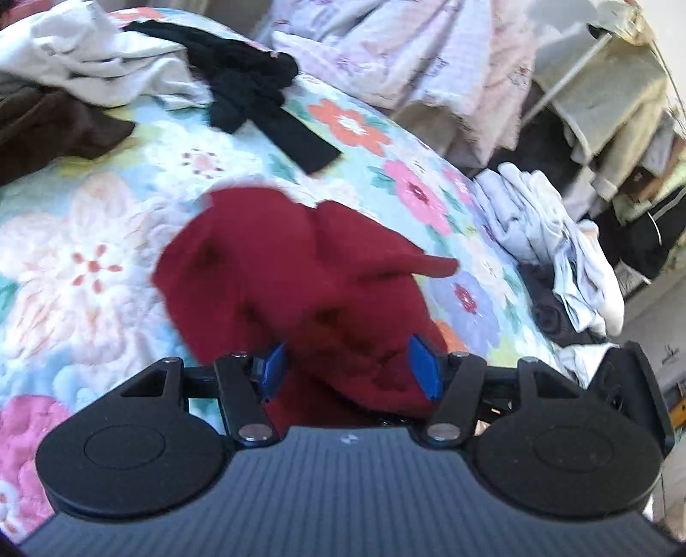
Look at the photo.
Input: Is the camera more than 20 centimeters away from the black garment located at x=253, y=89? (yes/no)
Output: yes
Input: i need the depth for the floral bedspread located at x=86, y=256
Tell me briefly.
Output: In this image, the depth of the floral bedspread located at x=86, y=256 is roughly 16.4 centimeters.
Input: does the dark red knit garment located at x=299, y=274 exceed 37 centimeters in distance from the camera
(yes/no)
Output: no
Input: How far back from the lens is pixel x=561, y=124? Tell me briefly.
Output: Relative to the camera, pixel x=561, y=124 sits at a depth of 98.3 centimeters.
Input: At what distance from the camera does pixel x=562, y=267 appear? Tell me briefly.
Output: The estimated depth of pixel x=562, y=267 from the camera is 59.7 centimeters.
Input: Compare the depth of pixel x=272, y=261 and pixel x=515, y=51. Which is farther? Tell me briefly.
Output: Between pixel x=272, y=261 and pixel x=515, y=51, the one lying at greater depth is pixel x=515, y=51.
